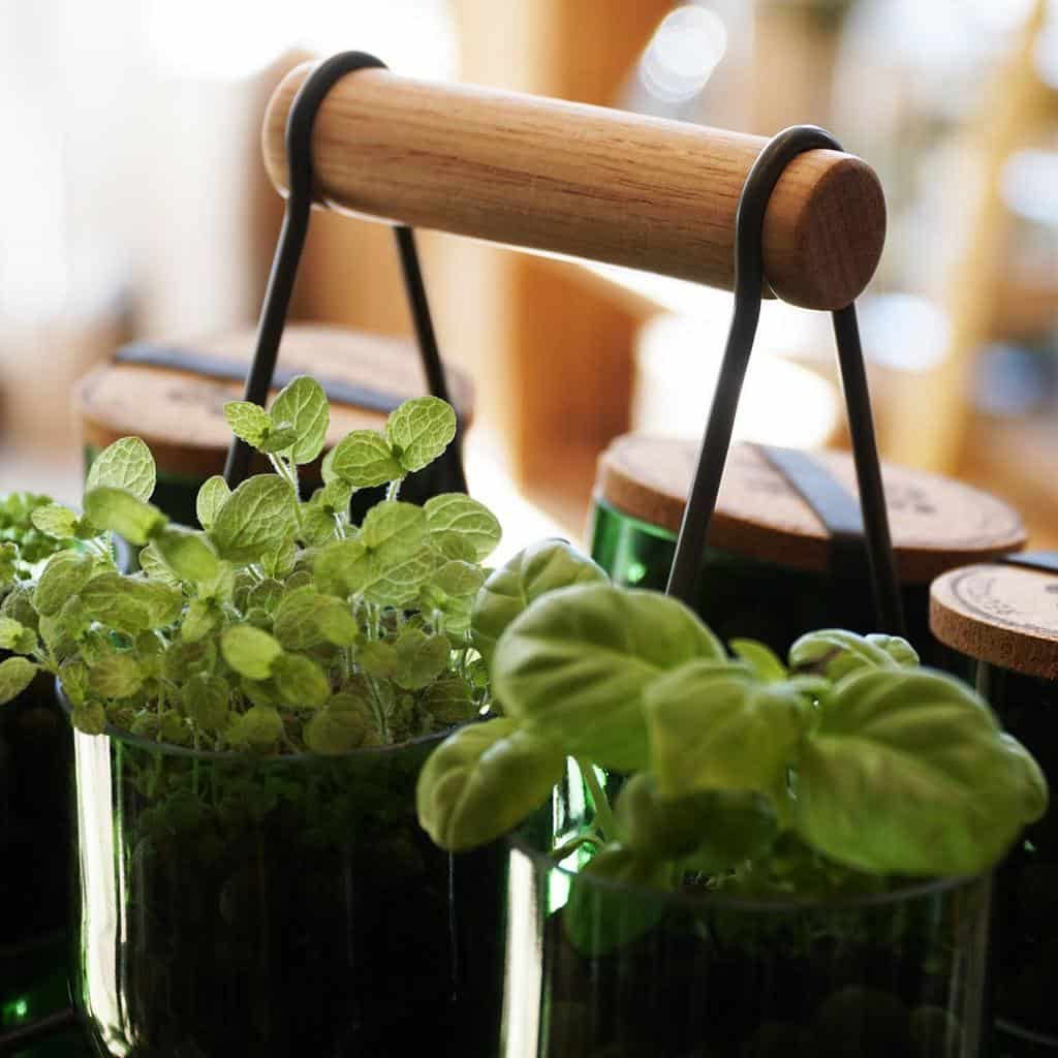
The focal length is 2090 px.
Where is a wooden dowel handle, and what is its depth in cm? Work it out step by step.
Location: (581, 180)
Edges: (268, 121), (881, 239)
Size in pixels = √((881 - 268)² + (239 - 121)²) = 624 px
Physical size ≈ 10.4 cm
Distance = focal length × physical size / size in pixels = 2090 × 10.4 / 624 = 34.8 cm
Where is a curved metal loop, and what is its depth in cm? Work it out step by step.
Location: (738, 375)
Edges: (763, 150), (881, 628)
Size in pixels = √((881 - 763)² + (628 - 150)²) = 492 px
Physical size ≈ 7.9 cm
Distance = focal length × physical size / size in pixels = 2090 × 7.9 / 492 = 33.6 cm
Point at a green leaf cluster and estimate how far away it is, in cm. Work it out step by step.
Location: (727, 748)
Edges: (456, 732), (1045, 799)
Size in pixels = √((1045 - 456)² + (799 - 732)²) = 593 px
Physical size ≈ 7.5 cm
Distance = focal length × physical size / size in pixels = 2090 × 7.5 / 593 = 26.4 cm
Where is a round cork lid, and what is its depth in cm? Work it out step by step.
Location: (792, 523)
Edges: (596, 478), (1024, 538)
Size in pixels = √((1024 - 596)² + (538 - 478)²) = 432 px
Physical size ≈ 9.2 cm
Distance = focal length × physical size / size in pixels = 2090 × 9.2 / 432 = 44.5 cm
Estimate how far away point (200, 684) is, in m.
0.296
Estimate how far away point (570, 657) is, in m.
0.266
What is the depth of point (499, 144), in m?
0.359
